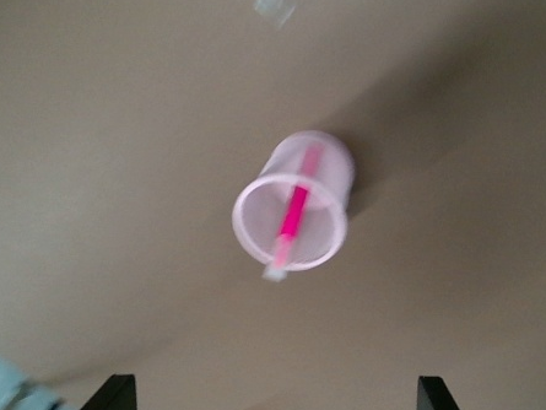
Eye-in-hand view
Input: Does point (511, 98) fall at a range of less than 0.2 metres from the camera? True or false?
Output: False.
Input: How big is the depth gap between point (412, 377) and point (244, 138)?
Output: 0.118 metres.
Input: Along the viewing direction, how far away is point (533, 33)?
Output: 0.351 metres.
